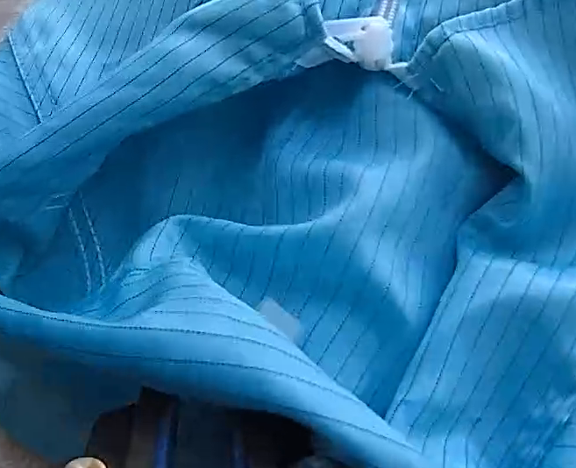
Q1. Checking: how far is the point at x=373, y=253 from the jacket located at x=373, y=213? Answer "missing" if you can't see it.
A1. Around 9 mm

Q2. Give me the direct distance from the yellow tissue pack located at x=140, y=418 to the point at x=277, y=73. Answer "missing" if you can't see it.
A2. missing

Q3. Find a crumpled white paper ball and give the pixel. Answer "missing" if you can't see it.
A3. missing

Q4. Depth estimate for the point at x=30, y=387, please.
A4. Around 133 mm

